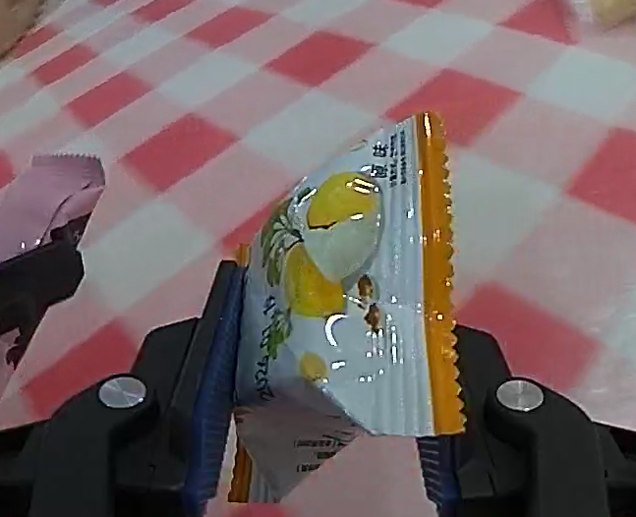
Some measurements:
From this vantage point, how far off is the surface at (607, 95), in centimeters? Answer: 28.6 centimeters.
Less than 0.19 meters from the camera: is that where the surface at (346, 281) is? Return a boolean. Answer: True
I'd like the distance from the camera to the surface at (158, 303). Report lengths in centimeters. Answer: 26.6 centimeters.
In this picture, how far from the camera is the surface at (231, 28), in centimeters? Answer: 44.3 centimeters.
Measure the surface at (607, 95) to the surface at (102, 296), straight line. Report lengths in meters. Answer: 0.274 meters.
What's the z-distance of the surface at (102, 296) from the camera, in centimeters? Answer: 27.6 centimeters.
